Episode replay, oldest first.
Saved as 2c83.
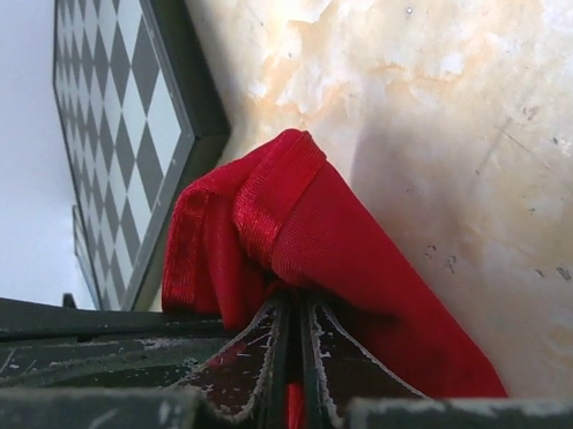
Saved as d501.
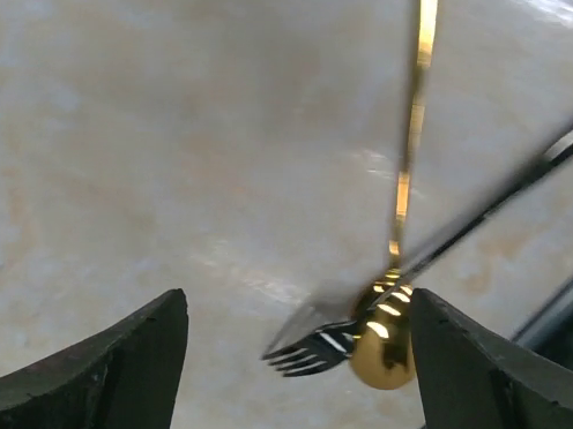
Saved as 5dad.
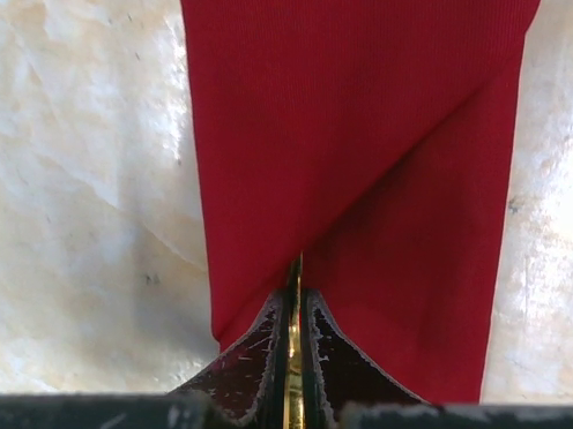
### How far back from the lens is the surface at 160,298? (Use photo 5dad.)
The camera sees the surface at 160,298 at a depth of 18.7 cm.

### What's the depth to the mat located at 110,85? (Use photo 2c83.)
The z-distance from the camera to the mat located at 110,85 is 31.8 cm.

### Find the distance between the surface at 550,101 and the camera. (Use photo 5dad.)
The distance between the lens and the surface at 550,101 is 11.6 cm.

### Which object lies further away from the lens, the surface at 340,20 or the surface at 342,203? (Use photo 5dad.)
Of the two, the surface at 340,20 and the surface at 342,203, the farther is the surface at 342,203.

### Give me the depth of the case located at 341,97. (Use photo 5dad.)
The case located at 341,97 sits 13.1 cm from the camera.

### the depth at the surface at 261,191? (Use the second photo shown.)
The estimated depth of the surface at 261,191 from the camera is 23.1 cm.

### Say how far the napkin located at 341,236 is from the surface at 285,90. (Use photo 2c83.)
Measured point to point, the napkin located at 341,236 and the surface at 285,90 are 7.5 cm apart.

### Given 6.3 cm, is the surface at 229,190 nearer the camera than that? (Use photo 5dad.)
No.

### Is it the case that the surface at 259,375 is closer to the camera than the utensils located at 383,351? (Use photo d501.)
No.

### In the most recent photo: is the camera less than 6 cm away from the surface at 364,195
No.

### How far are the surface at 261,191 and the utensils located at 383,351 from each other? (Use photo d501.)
Measured in 3D, the distance from the surface at 261,191 to the utensils located at 383,351 is 9.8 cm.

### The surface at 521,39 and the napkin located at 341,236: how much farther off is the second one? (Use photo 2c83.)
With the surface at 521,39 set to zero depth, the napkin located at 341,236 sits at 2.5 cm.

